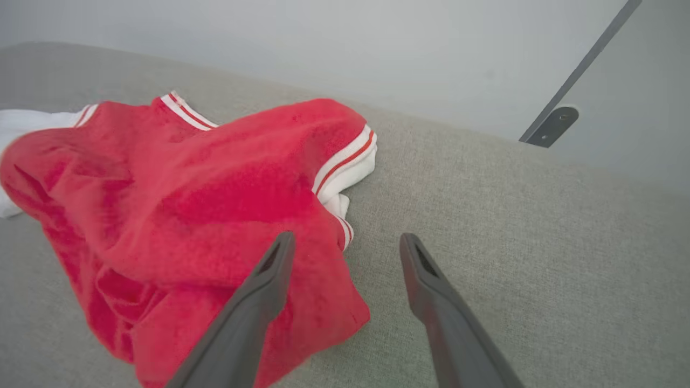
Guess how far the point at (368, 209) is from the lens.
23.8 cm.
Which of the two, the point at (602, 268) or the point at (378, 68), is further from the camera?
The point at (378, 68).
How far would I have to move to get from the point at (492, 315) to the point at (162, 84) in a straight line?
42.7 cm.
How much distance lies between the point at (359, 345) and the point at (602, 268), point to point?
22.6 cm.
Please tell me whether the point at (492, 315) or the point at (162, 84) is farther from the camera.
The point at (162, 84).
